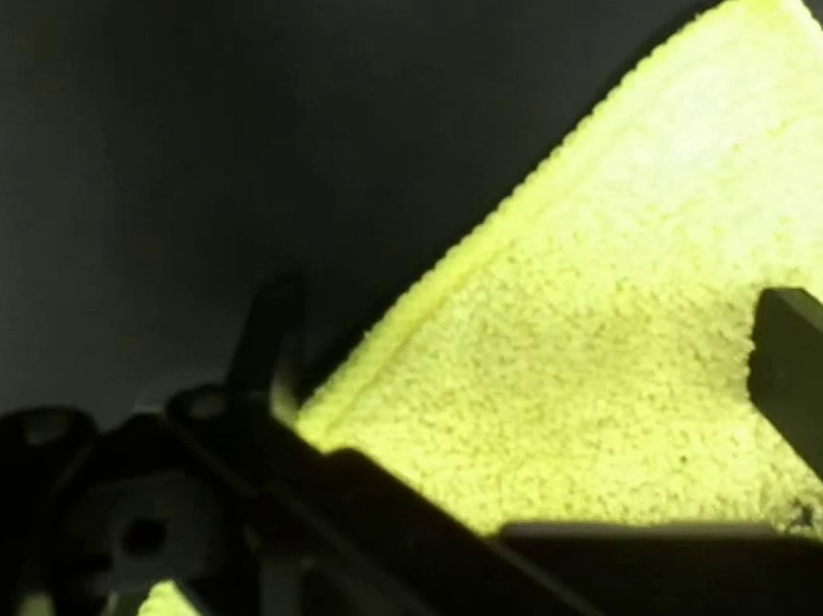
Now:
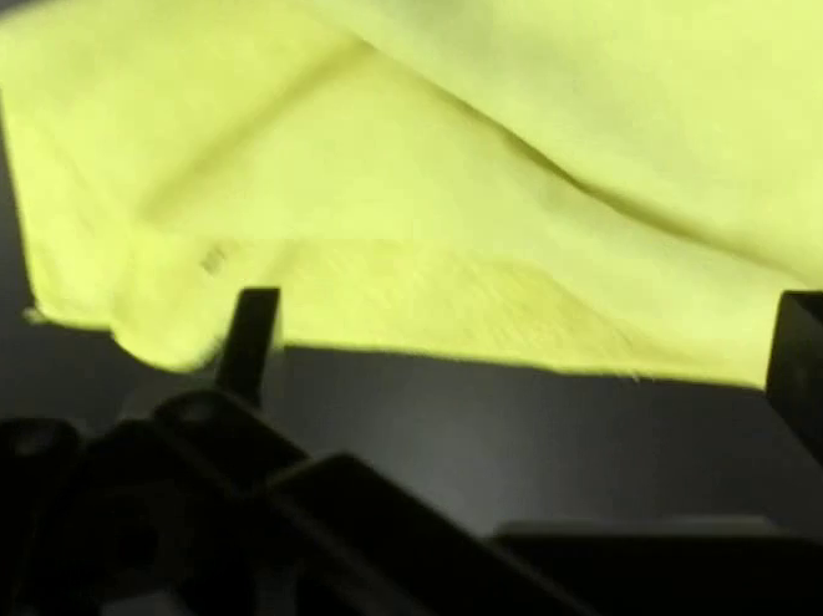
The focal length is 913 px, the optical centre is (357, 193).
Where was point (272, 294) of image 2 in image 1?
on the gripper
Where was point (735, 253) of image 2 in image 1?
out of view
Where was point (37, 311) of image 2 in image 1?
out of view
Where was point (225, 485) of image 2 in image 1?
on the gripper
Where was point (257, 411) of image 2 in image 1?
on the gripper
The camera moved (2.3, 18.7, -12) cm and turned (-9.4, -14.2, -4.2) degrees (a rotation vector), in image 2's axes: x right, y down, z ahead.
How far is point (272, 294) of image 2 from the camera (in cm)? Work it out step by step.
In image 1: it moves with the camera, so can't triangulate
Estimated depth ≈ 15.0 cm
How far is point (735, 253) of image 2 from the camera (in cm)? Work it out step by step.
In image 1: out of view, so can't triangulate
Estimated depth ≈ 30.6 cm
